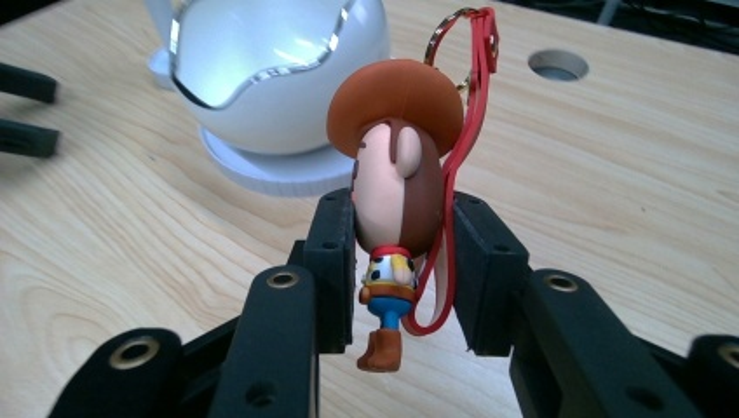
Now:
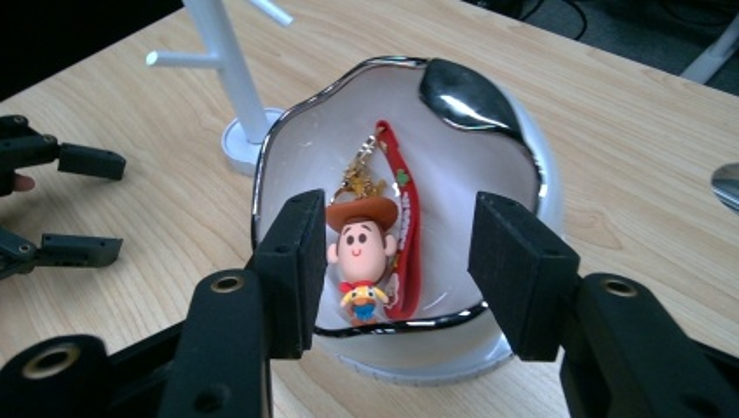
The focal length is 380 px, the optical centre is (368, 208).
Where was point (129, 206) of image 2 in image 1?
[65, 120]
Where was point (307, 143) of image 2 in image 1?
[214, 25]
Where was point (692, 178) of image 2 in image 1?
[515, 60]
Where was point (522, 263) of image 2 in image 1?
on the gripper
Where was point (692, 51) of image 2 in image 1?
hidden
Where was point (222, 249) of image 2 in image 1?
[153, 138]
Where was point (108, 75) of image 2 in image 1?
[34, 34]
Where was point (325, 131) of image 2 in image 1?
[228, 17]
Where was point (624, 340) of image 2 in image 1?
on the gripper
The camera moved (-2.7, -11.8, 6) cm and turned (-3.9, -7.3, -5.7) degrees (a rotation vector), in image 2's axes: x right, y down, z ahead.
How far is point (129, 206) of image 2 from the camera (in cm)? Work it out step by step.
Same point in image 1: (65, 120)
Lens distortion: small
With the camera's turn undone = (65, 120) rotated by (3.9, 7.3, 5.7) degrees = (143, 75)
Shift in y = 75 - 206 = -131 px
Pixels from centre = 75 - 208 = -133 px
Depth = (focal length * move down - pixels from centre * move ahead) / shift = (380 * (-11.8) - (-133) * 6) / (-131) = (-4484 - (-798)) / (-131) = -3686 / (-131) = 28.1 cm
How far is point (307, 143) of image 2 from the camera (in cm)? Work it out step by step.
Same point in image 1: (214, 25)
Lens distortion: small
With the camera's turn undone = (214, 25) rotated by (3.9, 7.3, 5.7) degrees = (283, -12)
Shift in y = -12 - 143 = -155 px
Pixels from centre = -12 - 208 = -220 px
Depth = (focal length * move down - pixels from centre * move ahead) / shift = (380 * (-11.8) - (-220) * 6) / (-155) = (-4484 - (-1320)) / (-155) = -3164 / (-155) = 20.4 cm
